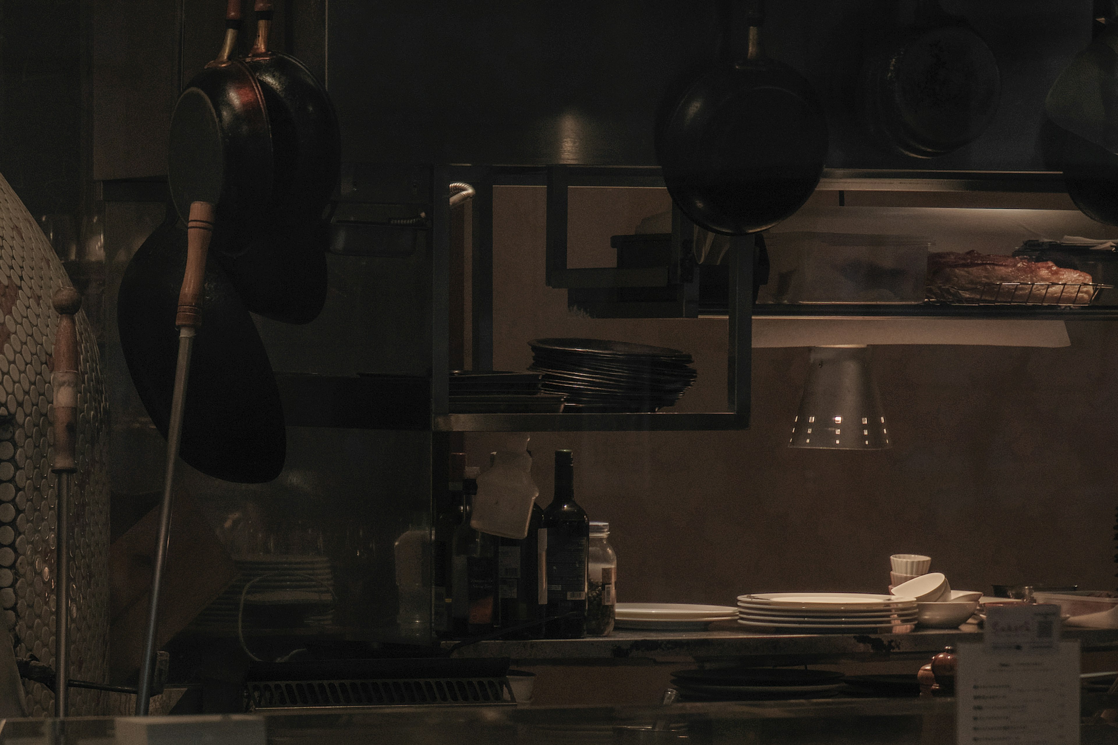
- depth from camera for the shallow white dish located at (823, 601)
- 2.92 metres.
- please estimate depth for the point at (677, 537)
- 3.30 metres.
- How far back from the metal rod located at (163, 521) is the dark glass bottle located at (565, 553) along the optical axis?
- 0.79 metres.
- which is nearer, the glass spice jar located at (601, 582) or the point at (710, 521)
- The glass spice jar located at (601, 582).
- Let me know whether the plastic container located at (845, 267) is farther from the camera than 1 metre. True or false?
- True.
- From this vantage point, how far off is the black cast iron skillet located at (215, 365)?
- 2.43 metres.
